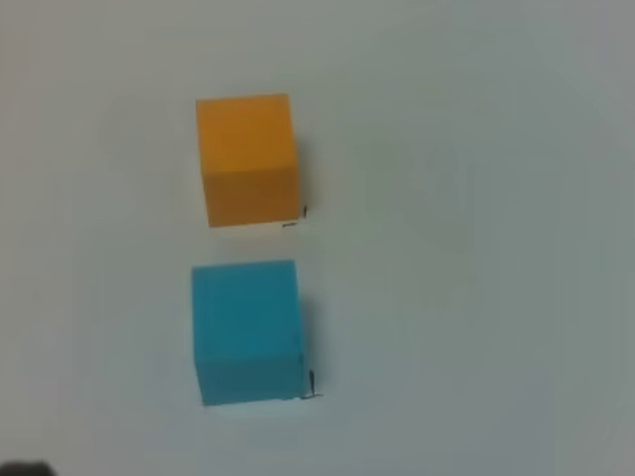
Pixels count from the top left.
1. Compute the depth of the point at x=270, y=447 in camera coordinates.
36.8 centimeters
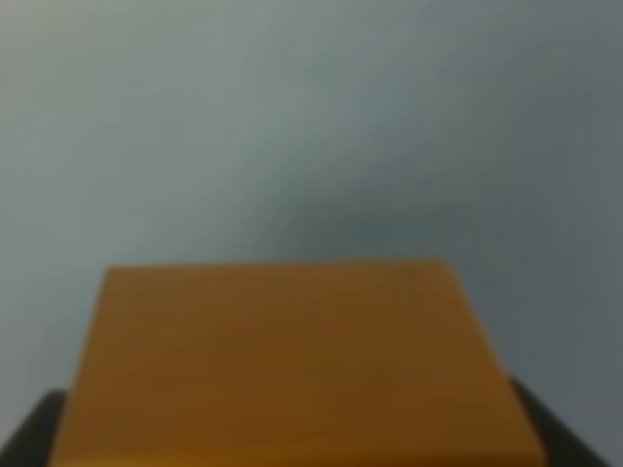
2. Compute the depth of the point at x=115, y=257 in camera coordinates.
20.8 centimeters
